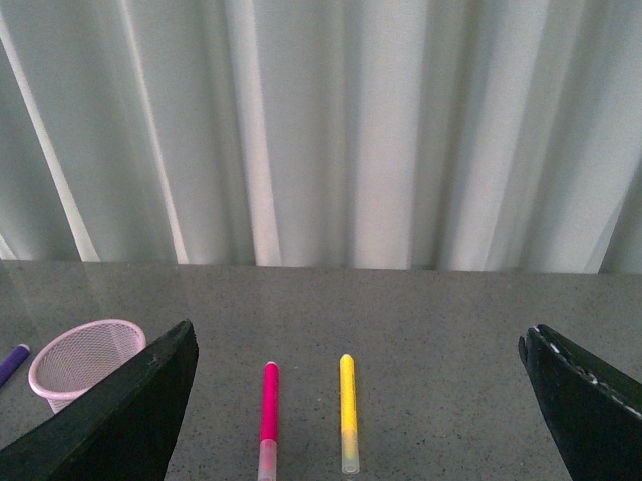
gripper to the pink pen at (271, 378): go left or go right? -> Left.
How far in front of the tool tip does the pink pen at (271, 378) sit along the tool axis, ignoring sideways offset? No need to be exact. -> 23 centimeters.
